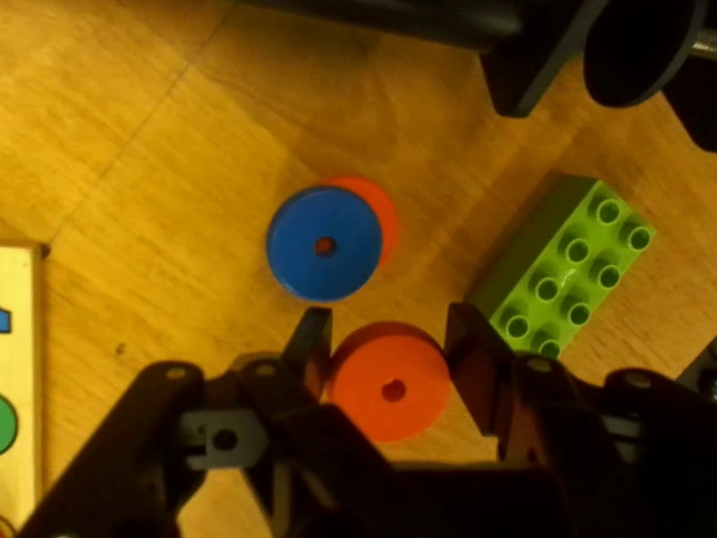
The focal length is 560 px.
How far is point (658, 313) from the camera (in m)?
0.222
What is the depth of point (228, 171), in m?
0.185
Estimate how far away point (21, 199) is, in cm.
17.8
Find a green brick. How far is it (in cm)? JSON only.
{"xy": [560, 276], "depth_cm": 19.0}
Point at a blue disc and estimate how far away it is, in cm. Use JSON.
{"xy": [321, 242], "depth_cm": 17.6}
